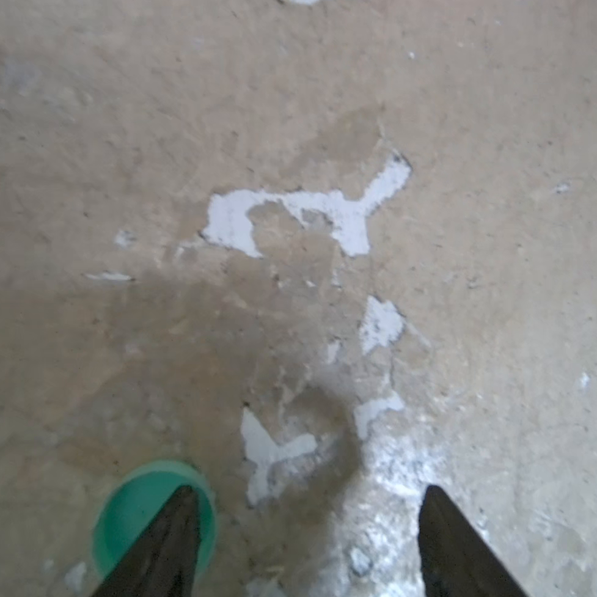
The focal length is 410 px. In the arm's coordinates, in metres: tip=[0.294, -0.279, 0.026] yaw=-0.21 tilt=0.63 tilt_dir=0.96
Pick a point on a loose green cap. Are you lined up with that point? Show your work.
Loose green cap: pixel (125, 508)
Going straight down, the gripper lands at: (298, 488)
Gap right in the image ≈ -0.041 m
Gap up in the image ≈ 0.001 m
Image right, in the arm's axes = (cos(yaw), sin(yaw)) = (cos(-0.21), sin(-0.21)) = (0.978, -0.208)
Image up, in the arm's axes = (-sin(yaw), cos(yaw)) = (0.208, 0.978)
Move = gap right · image right + gap up · image up = -0.041 · (0.978, -0.208) + 0.001 · (0.208, 0.978) = (-0.040, 0.010) m
Goal = tip + move = (0.294, -0.279) + (-0.040, 0.010) = (0.254, -0.269) m
Length of the move = √((-0.040)² + 0.010²) = 0.041 m
Lined up (within 0.02 m)? 0.041 ≥ 0.02, so no
